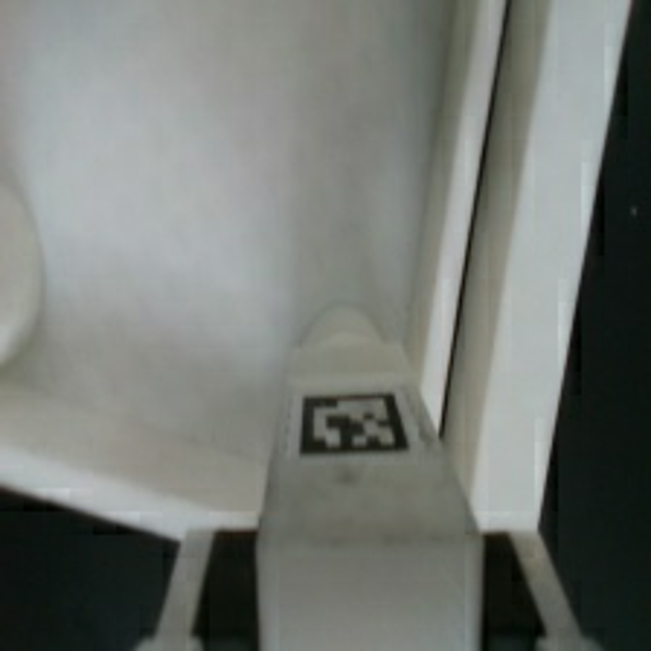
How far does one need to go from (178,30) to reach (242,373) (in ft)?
0.20

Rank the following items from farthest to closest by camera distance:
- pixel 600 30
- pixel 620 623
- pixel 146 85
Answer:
pixel 620 623 > pixel 146 85 > pixel 600 30

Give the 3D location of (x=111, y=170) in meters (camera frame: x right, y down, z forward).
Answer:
(-0.067, -0.026, 0.142)

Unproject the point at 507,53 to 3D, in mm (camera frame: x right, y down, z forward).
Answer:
(49, -42, 129)

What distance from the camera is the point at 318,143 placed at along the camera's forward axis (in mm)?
142

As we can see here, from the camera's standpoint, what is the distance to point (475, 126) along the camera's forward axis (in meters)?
0.12

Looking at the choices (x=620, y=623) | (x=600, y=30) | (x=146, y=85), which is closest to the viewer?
(x=600, y=30)

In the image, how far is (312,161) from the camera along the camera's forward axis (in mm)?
143

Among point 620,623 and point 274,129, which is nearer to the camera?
point 274,129

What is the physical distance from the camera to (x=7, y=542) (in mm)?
156

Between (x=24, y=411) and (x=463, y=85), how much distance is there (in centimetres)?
13.8

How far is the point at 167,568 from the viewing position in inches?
6.26

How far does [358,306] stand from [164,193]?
0.06 m

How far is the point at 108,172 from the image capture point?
0.464 feet

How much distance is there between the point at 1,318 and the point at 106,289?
0.03 m

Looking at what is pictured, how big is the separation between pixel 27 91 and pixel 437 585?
145mm

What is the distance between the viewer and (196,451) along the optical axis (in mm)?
147

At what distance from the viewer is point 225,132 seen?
141 millimetres

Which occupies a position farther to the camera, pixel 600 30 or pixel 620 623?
pixel 620 623

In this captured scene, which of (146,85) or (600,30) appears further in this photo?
(146,85)

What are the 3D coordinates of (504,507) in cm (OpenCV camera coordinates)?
(5.0, 3.0, 13.3)

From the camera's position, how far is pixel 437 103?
14.2cm

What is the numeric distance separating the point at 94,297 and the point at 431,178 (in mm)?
108
